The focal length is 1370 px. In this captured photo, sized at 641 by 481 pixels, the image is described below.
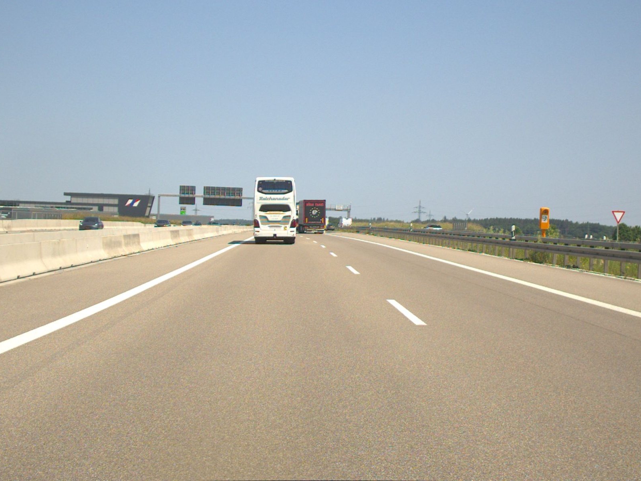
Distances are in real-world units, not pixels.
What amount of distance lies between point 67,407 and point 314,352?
493 cm

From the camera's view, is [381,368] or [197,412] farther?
[381,368]

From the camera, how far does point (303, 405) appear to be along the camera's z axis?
11.2m

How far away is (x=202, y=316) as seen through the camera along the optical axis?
21.1 meters

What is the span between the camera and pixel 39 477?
807 centimetres

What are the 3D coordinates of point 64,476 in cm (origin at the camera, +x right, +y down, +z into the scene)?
(-153, 140, 820)

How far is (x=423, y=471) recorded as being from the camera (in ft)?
27.3

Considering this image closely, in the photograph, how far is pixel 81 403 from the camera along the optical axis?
1123cm

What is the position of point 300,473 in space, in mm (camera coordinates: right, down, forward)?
(-119, 1393, 8246)

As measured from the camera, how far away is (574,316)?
2216 cm

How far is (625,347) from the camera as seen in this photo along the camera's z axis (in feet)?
54.9

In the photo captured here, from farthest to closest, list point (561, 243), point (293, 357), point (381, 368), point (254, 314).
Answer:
point (561, 243) → point (254, 314) → point (293, 357) → point (381, 368)

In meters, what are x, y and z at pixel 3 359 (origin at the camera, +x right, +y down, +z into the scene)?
(-3.36, 1.25, 14.52)

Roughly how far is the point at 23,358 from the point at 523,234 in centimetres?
4341

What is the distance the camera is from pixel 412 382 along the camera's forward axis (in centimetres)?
1283

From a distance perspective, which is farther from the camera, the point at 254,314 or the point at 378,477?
the point at 254,314

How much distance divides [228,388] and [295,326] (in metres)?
6.83

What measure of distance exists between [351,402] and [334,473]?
3.19m

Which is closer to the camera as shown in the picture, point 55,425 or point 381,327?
point 55,425

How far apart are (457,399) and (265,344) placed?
518cm

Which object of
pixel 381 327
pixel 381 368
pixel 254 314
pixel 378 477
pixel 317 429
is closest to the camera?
pixel 378 477

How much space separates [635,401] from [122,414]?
4357 millimetres

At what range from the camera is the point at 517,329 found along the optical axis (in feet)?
63.1
